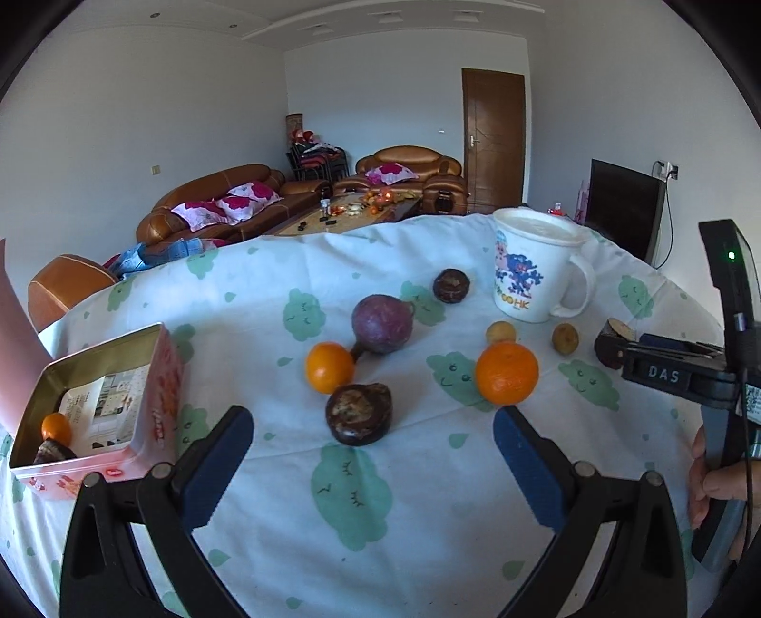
Is it false that the white mug sits right of the photo's centre?
no
If a slot were just wide enough for the white mug to pass through, could the dark brown round fruit located at column 453, row 284 pass through it too?
yes
Which one is the better candidate to cover up the other by being placed over it, the dark brown round fruit located at column 453, row 284 or the white mug?
the white mug
